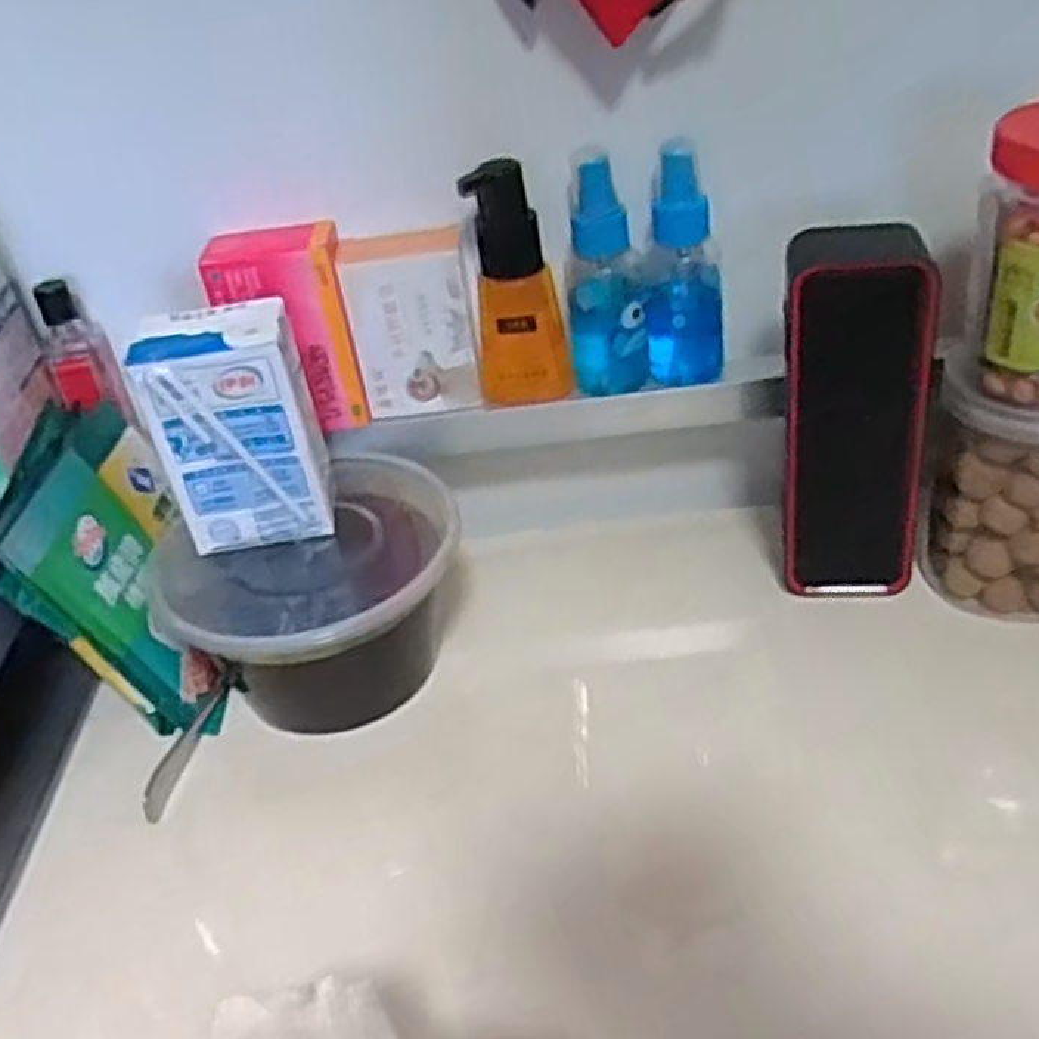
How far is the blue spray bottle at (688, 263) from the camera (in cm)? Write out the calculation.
Endpoints: (671, 140), (690, 386)
Physical size ≈ 12.2 cm
Size in the image = √((690 - 671)² + (386 - 140)²) = 247 px
Focal length ≈ 1090 px
Distance = focal length · physical size / size in the image = 1090 · 12.2 / 247 = 53.8 cm
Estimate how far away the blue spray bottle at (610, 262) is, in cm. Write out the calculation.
Endpoints: (588, 155), (615, 396)
Physical size ≈ 11.8 cm
Size in the image = √((615 - 588)² + (396 - 155)²) = 243 px
Distance = focal length · physical size / size in the image = 1090 · 11.8 / 243 = 52.9 cm
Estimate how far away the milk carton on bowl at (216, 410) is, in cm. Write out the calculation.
Endpoints: (194, 310), (266, 546)
Physical size ≈ 11.1 cm
Size in the image = √((266 - 194)² + (546 - 310)²) = 247 px
Distance = focal length · physical size / size in the image = 1090 · 11.1 / 247 = 49.0 cm
